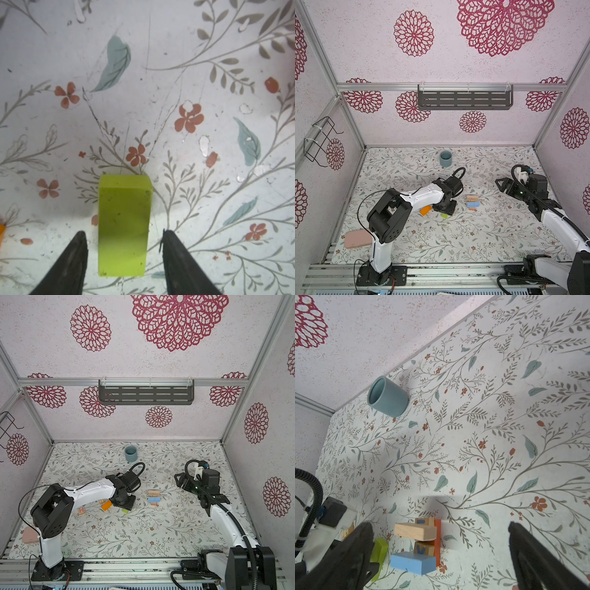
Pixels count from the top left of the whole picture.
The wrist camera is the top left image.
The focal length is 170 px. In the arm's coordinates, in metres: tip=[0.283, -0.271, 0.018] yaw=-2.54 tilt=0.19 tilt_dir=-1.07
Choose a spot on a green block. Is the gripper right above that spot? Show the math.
Green block: pixel (124, 204)
Spot straight below the gripper: (125, 239)
Offset right in the picture ≈ -0.001 m
Offset up in the picture ≈ 0.021 m
Picture right, in the arm's axes = (cos(yaw), sin(yaw)) = (cos(-2.54), sin(-2.54)) = (-0.824, -0.566)
Picture up, in the arm's axes = (-sin(yaw), cos(yaw)) = (0.566, -0.824)
Move = offset right · picture right + offset up · picture up = -0.001 · (-0.824, -0.566) + 0.021 · (0.566, -0.824) = (0.013, -0.017) m
Target = tip + move = (0.283, -0.271) + (0.013, -0.017) = (0.296, -0.288) m
Distance to move = √(0.013² + (-0.017)²) = 0.021 m
Lined up (within 0.02 m)? 0.021 ≥ 0.02, so no
